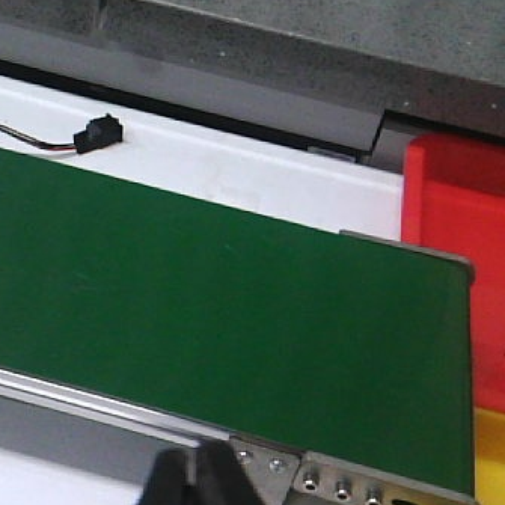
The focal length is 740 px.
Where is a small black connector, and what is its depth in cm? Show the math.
Pixel: (104, 131)
Opposite edges: (74, 140), (121, 125)
Size in the image = √((121 − 74)² + (140 − 125)²) = 49 px
Actual size ≈ 3.8 cm
Distance from the camera = focal length × actual size / size in the image = 740 × 3.8 / 49 = 57.4 cm
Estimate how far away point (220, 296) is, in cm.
38.4
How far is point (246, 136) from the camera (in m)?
0.606
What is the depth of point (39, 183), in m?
0.425
